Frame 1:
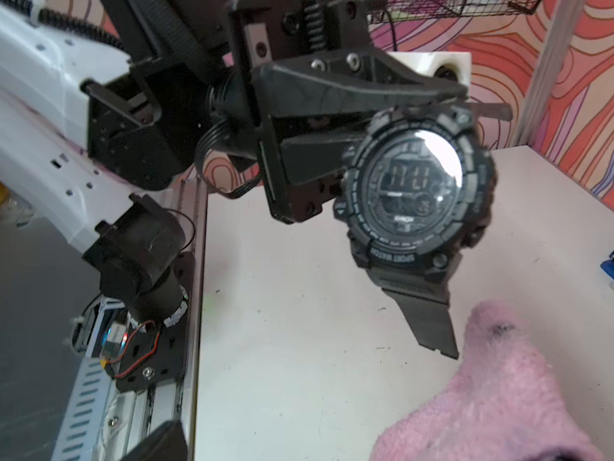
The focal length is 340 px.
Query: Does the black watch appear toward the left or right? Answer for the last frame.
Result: right
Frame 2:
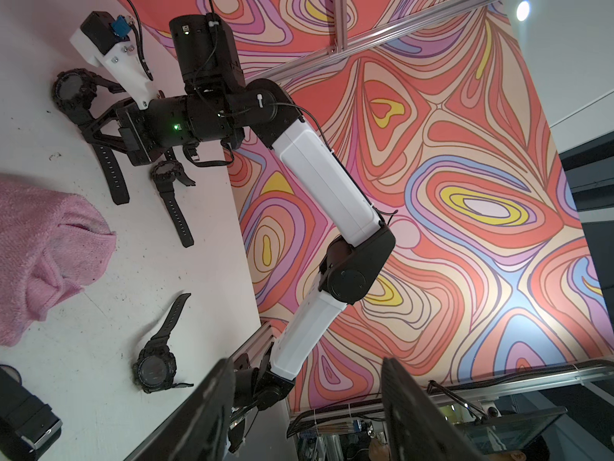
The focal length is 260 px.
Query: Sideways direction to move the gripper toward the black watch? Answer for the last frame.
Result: left
